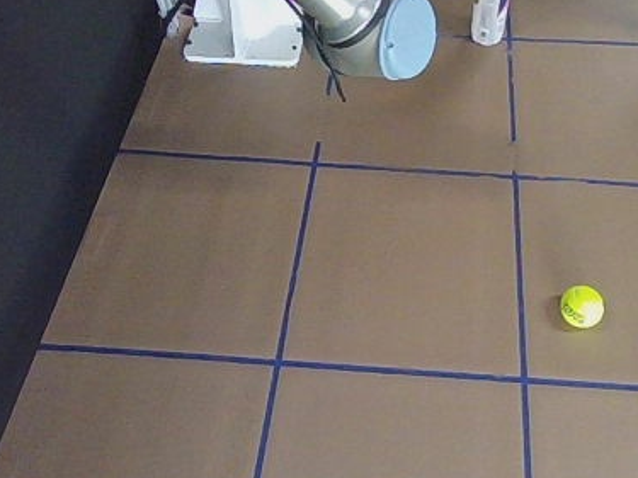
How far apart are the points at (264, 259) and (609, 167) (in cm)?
69.8
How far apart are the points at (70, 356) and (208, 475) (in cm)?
31.3
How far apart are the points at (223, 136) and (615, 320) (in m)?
0.833
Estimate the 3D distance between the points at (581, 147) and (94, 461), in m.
1.024
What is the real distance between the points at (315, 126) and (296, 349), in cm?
48.4
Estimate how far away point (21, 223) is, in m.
1.107
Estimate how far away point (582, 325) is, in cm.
103.0
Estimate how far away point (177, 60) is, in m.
1.425
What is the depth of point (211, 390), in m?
1.000
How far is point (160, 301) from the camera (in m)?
1.087
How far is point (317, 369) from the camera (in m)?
1.019
